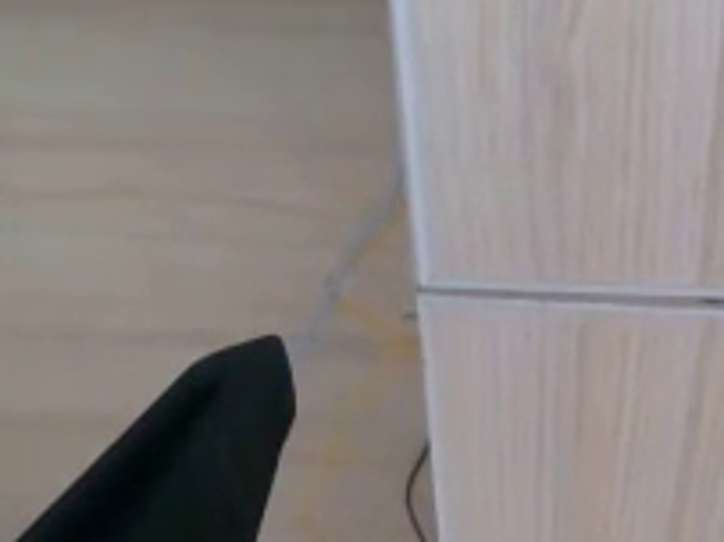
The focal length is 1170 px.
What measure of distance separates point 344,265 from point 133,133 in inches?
7.02

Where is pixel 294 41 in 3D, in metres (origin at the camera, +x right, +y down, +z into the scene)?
(-0.041, -0.154, 0.861)

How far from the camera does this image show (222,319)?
104.9cm

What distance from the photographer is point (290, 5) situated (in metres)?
0.844

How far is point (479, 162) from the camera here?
37.3 cm

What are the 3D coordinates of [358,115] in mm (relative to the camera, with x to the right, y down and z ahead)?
(1, -109, 887)

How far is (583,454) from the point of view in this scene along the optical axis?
1.436 feet

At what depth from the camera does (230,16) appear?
2.827ft

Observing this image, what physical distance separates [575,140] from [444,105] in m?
0.041

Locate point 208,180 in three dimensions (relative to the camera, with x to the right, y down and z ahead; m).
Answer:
(-0.109, -0.065, 0.956)

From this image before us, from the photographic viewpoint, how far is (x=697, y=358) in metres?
0.405

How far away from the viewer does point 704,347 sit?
1.323 ft

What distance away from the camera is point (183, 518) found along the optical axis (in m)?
0.104

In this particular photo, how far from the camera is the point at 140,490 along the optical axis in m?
0.103
